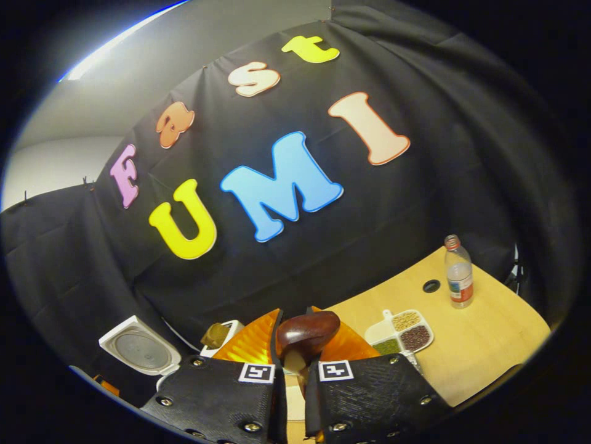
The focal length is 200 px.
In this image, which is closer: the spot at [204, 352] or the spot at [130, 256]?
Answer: The spot at [204, 352].
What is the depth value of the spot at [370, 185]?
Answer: ~23.4 inches.
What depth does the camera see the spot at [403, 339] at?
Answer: ~12.9 inches.
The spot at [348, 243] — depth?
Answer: ~25.0 inches.
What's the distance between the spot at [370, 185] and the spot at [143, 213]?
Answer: ~37.3 inches.
